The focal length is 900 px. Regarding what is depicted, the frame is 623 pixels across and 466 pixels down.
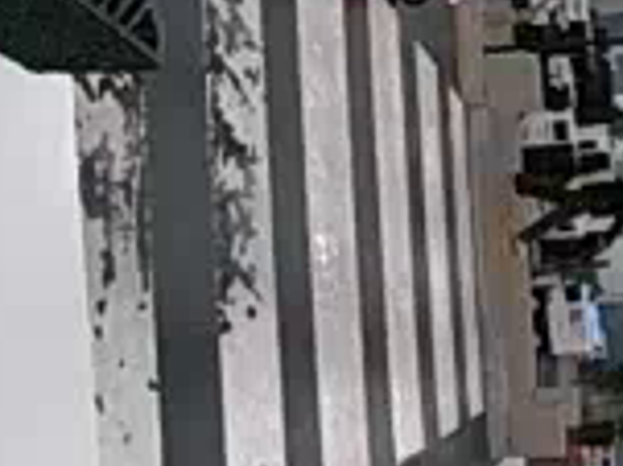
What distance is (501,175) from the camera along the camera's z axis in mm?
7136

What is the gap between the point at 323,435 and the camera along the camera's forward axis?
3.14 meters

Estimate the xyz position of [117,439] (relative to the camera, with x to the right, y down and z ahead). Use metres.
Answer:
(-0.397, 0.440, 1.983)

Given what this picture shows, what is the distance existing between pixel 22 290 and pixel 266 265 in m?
2.28

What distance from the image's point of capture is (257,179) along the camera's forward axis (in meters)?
2.84

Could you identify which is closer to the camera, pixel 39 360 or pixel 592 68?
pixel 39 360

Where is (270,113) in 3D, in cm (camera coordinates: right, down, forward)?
(-11.4, -37.5, 296.9)

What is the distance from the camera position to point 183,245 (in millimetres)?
2349

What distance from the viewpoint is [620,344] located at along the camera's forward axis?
1236.3 cm

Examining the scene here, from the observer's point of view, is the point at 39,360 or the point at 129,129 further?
the point at 129,129

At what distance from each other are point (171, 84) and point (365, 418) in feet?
5.70

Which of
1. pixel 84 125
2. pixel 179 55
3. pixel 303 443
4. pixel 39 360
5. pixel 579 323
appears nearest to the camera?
pixel 39 360

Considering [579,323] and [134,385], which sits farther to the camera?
[579,323]

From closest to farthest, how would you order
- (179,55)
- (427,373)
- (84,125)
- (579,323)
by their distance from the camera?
(84,125)
(179,55)
(427,373)
(579,323)

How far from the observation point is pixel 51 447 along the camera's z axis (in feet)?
1.79

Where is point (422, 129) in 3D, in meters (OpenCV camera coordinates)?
(0.637, -0.576, 5.066)

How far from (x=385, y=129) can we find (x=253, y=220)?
1720mm

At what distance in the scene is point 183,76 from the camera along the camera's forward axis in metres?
2.44

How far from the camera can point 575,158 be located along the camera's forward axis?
29.370 ft

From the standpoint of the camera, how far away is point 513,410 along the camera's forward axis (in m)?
6.38

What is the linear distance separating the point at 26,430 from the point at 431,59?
16.990 feet

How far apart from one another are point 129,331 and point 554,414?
15.953 feet

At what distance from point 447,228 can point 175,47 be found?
10.951ft
